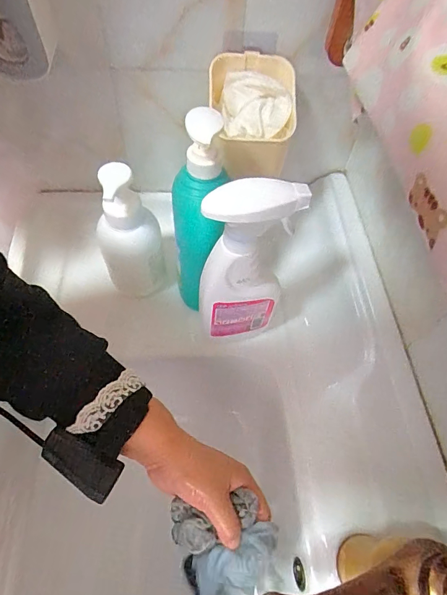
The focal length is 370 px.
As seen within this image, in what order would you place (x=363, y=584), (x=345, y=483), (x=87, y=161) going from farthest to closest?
1. (x=87, y=161)
2. (x=345, y=483)
3. (x=363, y=584)

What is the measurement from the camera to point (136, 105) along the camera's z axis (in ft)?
1.64

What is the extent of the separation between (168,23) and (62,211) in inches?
11.92

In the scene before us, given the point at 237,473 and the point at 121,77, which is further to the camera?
the point at 121,77

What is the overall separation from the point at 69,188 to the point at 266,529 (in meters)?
0.52

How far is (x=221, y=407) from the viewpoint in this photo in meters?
0.52

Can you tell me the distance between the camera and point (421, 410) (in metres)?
0.43

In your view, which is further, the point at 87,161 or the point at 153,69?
the point at 87,161

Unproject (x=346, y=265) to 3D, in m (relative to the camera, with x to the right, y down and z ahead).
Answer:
(0.171, -0.044, 0.518)

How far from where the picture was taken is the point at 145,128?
1.728 ft

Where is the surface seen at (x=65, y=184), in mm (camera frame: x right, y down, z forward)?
(-240, -172, 568)

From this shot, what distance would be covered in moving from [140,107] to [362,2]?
0.31 meters

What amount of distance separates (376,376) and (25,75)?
0.52 m

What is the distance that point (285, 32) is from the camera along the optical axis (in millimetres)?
453

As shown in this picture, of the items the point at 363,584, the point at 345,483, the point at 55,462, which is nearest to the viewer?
the point at 363,584

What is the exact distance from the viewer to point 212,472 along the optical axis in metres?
0.34

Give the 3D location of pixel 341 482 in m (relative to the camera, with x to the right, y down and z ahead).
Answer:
(0.141, 0.222, 0.447)

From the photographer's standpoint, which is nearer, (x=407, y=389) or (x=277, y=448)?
(x=407, y=389)

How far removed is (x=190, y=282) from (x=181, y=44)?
0.933 ft

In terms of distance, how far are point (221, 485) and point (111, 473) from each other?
9.8cm

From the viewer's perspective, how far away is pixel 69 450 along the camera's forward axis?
0.32 m

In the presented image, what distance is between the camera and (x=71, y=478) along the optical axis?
1.051 feet

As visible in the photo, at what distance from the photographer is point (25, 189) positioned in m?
0.56
